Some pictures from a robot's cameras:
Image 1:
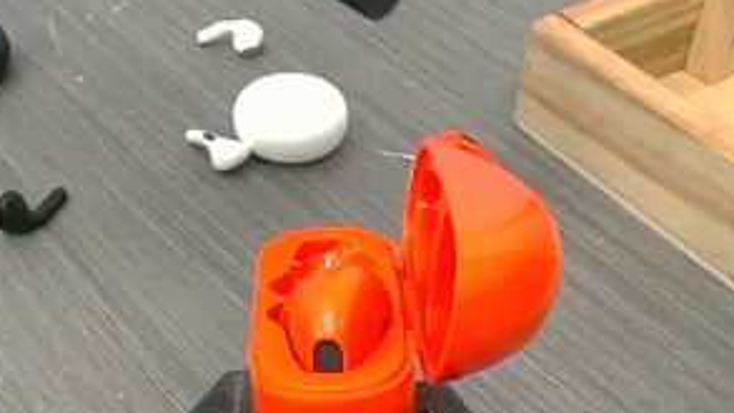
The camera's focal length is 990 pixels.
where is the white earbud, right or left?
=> left
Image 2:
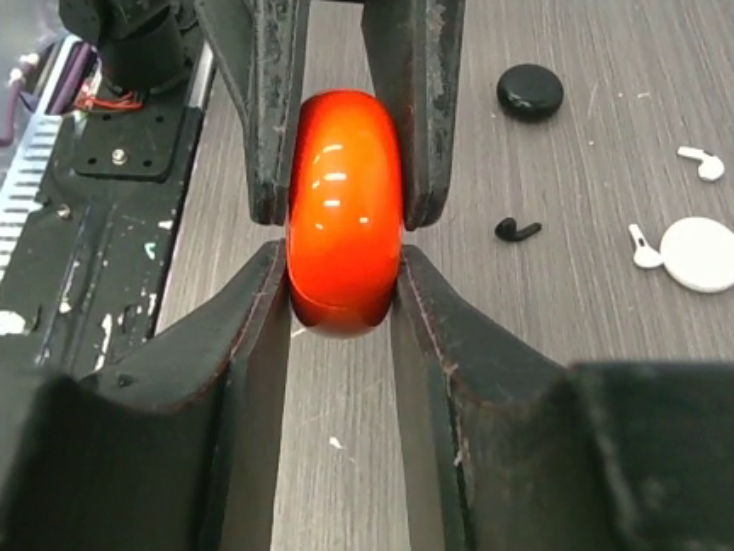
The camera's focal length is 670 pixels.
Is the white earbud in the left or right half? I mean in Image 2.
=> right
